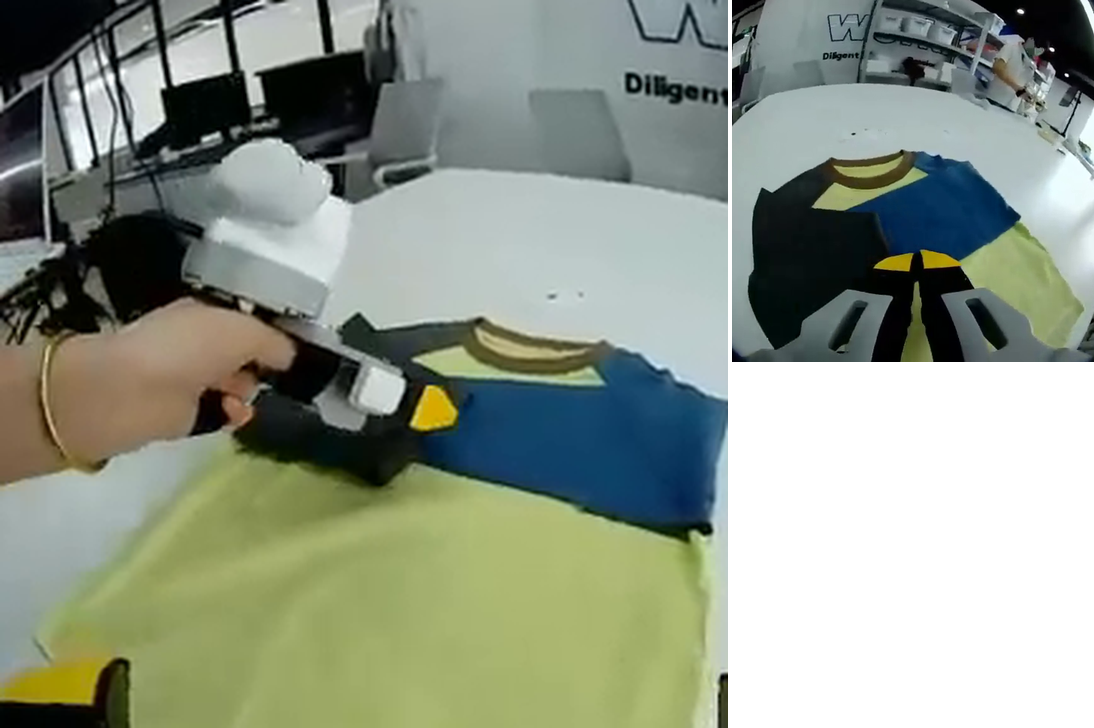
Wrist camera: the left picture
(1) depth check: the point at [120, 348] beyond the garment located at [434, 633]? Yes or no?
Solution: No
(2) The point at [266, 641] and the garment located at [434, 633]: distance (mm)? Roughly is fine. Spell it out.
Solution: Ninety millimetres
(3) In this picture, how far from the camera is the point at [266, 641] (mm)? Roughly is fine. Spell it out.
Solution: Two hundred fifty-one millimetres
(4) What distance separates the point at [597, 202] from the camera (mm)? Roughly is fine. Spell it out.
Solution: Eight hundred forty-one millimetres
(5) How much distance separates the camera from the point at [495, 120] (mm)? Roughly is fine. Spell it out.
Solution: Two thousand three hundred eighty-eight millimetres
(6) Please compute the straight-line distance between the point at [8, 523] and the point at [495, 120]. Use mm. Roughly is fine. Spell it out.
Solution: Two thousand six hundred two millimetres
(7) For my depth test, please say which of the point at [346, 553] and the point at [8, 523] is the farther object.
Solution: The point at [8, 523]
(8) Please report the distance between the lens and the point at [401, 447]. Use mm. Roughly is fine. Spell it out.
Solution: Three hundred fifty-five millimetres
